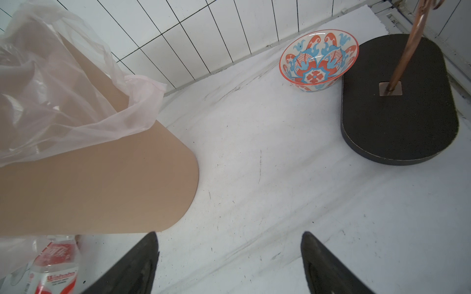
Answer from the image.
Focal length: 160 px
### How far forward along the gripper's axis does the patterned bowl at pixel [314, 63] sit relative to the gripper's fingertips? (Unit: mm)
316

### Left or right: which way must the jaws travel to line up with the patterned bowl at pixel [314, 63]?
right

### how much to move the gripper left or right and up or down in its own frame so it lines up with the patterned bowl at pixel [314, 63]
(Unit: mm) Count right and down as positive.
(172, -79)

